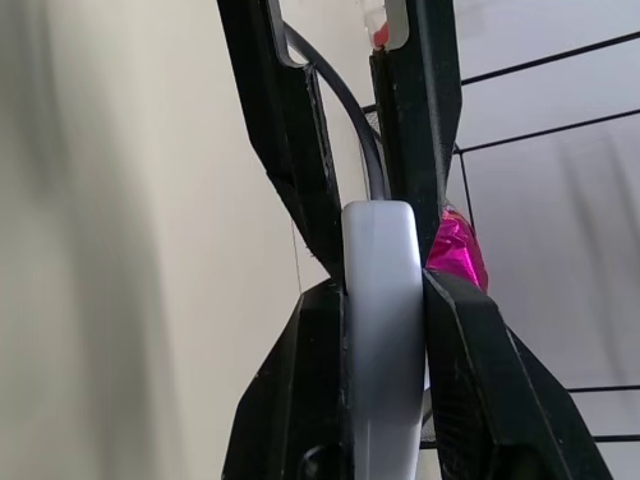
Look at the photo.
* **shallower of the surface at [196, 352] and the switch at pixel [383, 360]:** switch at pixel [383, 360]
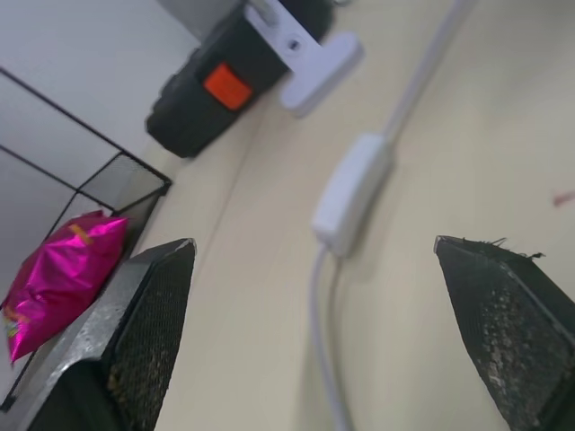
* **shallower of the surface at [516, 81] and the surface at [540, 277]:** surface at [540, 277]
